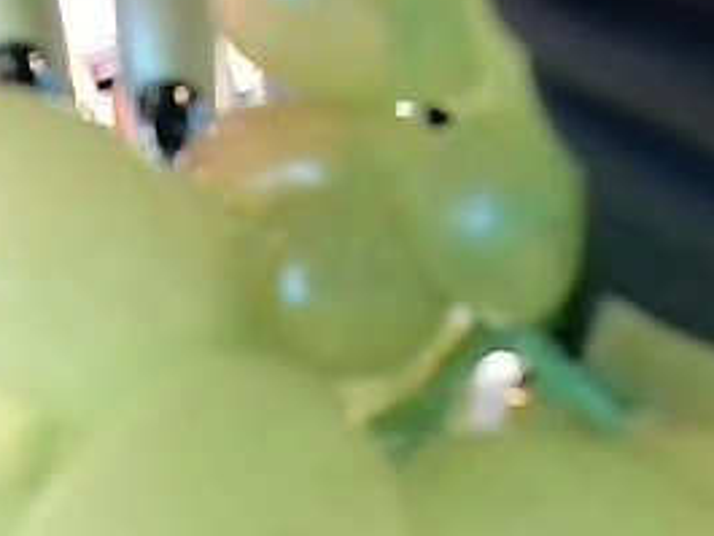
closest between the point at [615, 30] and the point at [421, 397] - the point at [615, 30]
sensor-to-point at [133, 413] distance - 0.077m
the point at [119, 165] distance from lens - 0.077m
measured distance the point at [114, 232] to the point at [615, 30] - 0.044m
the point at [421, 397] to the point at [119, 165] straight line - 0.043m
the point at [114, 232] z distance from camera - 0.076m
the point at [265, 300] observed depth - 0.086m
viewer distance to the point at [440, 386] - 0.096m
